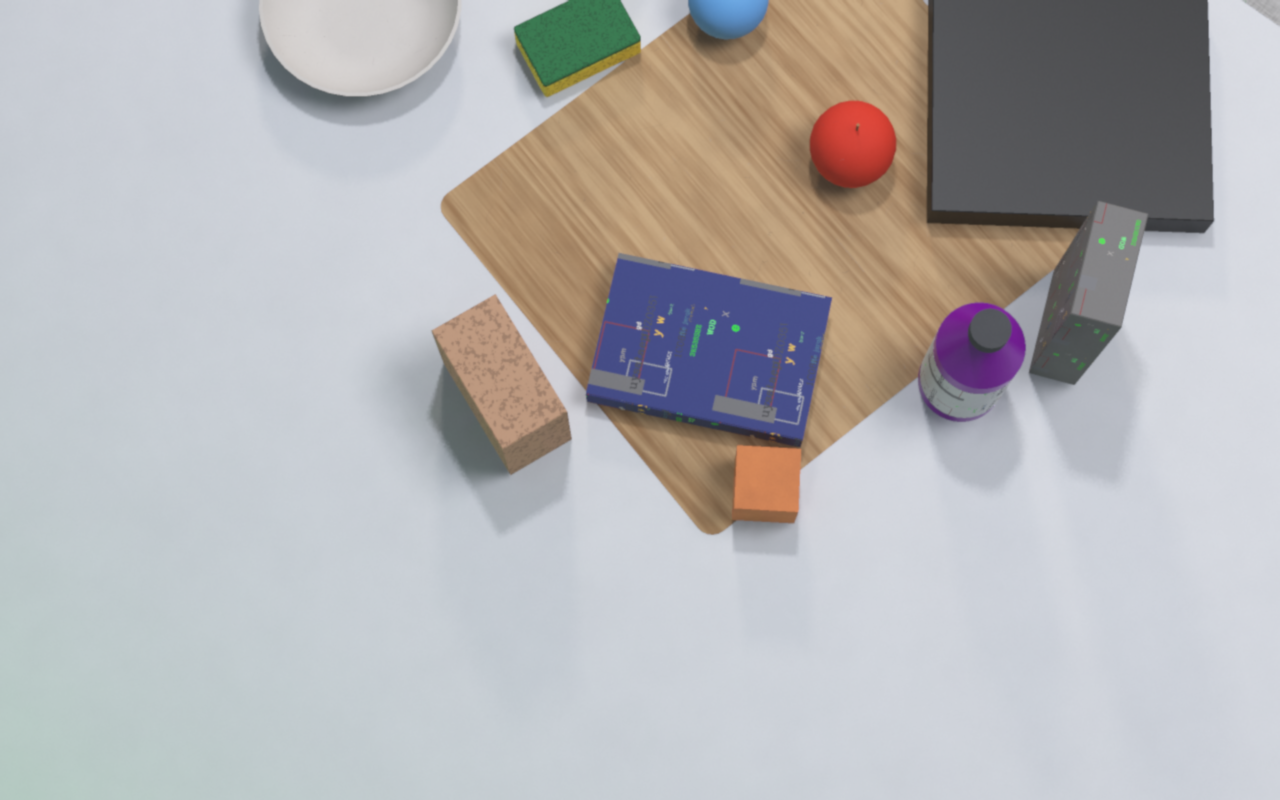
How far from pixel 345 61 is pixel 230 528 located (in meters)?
0.400

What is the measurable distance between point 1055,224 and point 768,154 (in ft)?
0.787

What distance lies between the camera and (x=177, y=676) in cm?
159.1

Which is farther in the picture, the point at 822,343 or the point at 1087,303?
the point at 822,343

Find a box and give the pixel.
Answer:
[1088, 293]

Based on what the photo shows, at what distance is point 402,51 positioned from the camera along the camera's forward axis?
1.711 metres

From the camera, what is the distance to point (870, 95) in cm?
170.3

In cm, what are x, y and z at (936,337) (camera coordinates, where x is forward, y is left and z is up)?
(154.2, -22.2, 4.7)

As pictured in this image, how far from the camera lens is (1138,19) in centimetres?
168.4

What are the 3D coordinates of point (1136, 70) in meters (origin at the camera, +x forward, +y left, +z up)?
(1.673, -0.404, 0.268)

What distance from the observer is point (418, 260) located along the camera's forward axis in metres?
1.671

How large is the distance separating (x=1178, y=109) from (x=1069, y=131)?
0.299ft

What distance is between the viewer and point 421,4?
5.640 feet

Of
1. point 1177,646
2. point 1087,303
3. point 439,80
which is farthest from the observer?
point 439,80

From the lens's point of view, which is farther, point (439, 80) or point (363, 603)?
point (439, 80)

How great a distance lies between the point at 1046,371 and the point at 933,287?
0.375 ft

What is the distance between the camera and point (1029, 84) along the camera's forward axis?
1671 millimetres

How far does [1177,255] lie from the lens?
1669mm
